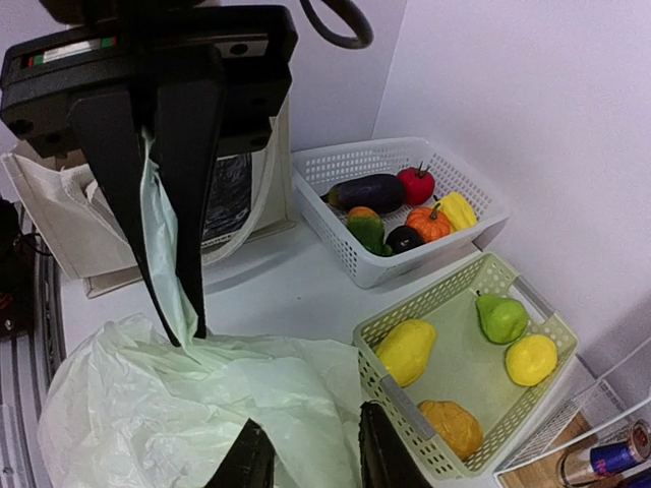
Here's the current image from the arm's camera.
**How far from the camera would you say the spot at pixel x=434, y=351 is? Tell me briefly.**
Along the camera's viewing axis, the spot at pixel x=434, y=351 is 451 millimeters out.

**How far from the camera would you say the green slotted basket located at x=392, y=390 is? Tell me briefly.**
Along the camera's viewing axis, the green slotted basket located at x=392, y=390 is 324 millimeters out.

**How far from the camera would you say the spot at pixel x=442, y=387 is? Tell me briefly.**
Along the camera's viewing axis, the spot at pixel x=442, y=387 is 412 millimeters out.

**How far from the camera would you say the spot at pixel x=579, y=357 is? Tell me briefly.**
Along the camera's viewing axis, the spot at pixel x=579, y=357 is 494 millimeters out.

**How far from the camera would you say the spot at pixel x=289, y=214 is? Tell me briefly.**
Along the camera's viewing axis, the spot at pixel x=289, y=214 is 570 millimeters out.

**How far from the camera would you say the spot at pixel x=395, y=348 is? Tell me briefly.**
Along the camera's viewing axis, the spot at pixel x=395, y=348 is 388 millimeters out.

